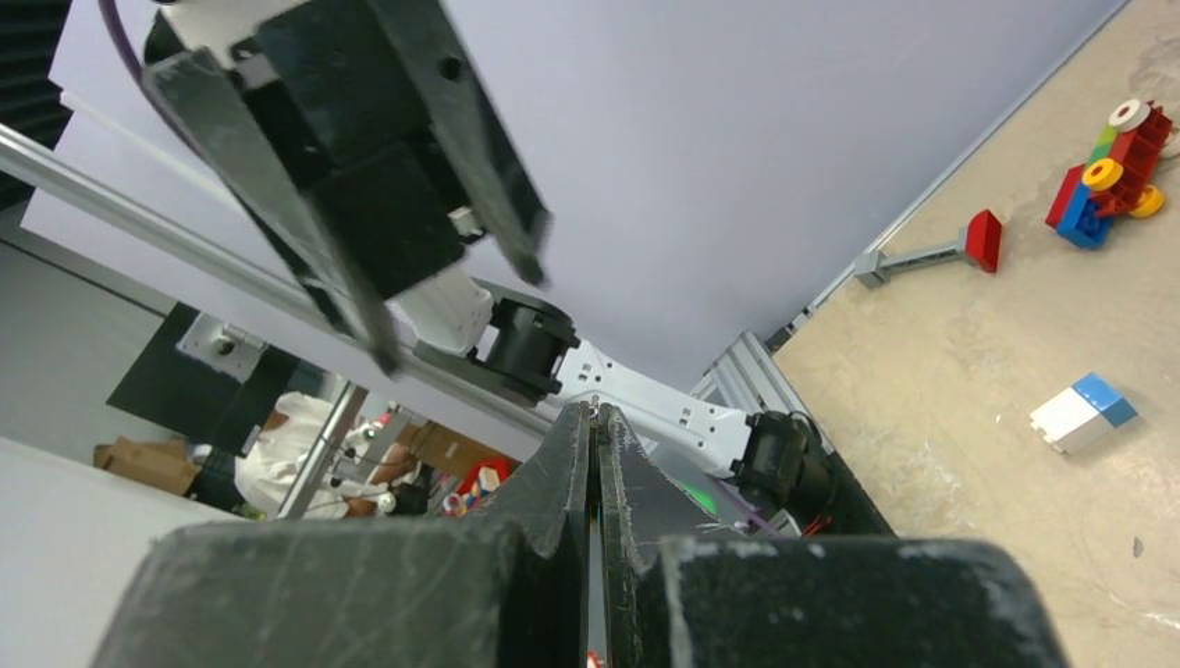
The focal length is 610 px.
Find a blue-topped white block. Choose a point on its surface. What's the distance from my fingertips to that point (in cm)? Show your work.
Where the fingertips would meet: pixel (593, 449), depth ≈ 14.8 cm
Blue-topped white block: pixel (1087, 411), depth ≈ 47.8 cm
Ahead = object depth - fingertip depth = 47.8 - 14.8 = 33.0 cm
Right of the fingertips ≈ 39.1 cm
Down from the fingertips ≈ 2.9 cm
Straight-line distance = sqrt(ahead^2 + right^2 + down^2) = sqrt(33.0^2 + 39.1^2 + 2.9^2) = 51.2 cm
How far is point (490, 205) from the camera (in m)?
0.183
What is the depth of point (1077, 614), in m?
0.449
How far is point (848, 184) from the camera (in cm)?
79.5
